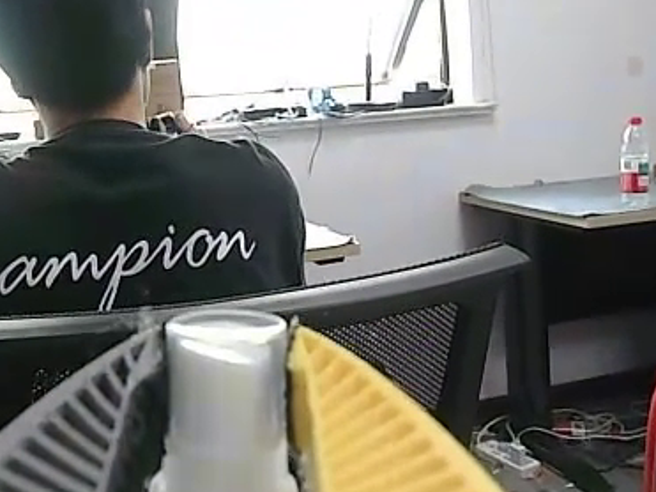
<question>How far off is pixel (320, 248) from whoever took this picture? Report lengths in feet. Tell me briefly.</question>
<answer>4.9 ft.</answer>
<question>Camera distance of pixel (18, 386)? Report lengths in feet. Answer in a sentence.</question>
<answer>It's 1.4 ft away.</answer>
<question>Pixel (655, 243) farther than pixel (78, 245) by? Report lengths in feet. Answer in a sentence.</question>
<answer>Pixel (655, 243) sits 4.6 ft further back.</answer>
<question>Please report the distance between the lens and pixel (579, 57). Report lengths in feet. Tell me briefly.</question>
<answer>Maybe 7.0 ft.</answer>
<question>Depth estimate for pixel (310, 153), please. Report lengths in feet. Answer in a sentence.</question>
<answer>It's roughly 6.4 ft from the lens.</answer>
<question>How far off is pixel (524, 450) from whoever took this picture? Report lengths in feet. Tell me briefly.</question>
<answer>6.5 ft, roughly.</answer>
<question>Find the distance between pixel (310, 153) and pixel (320, 248). Report lengths in feet. Tell me briefly.</question>
<answer>~1.7 ft</answer>
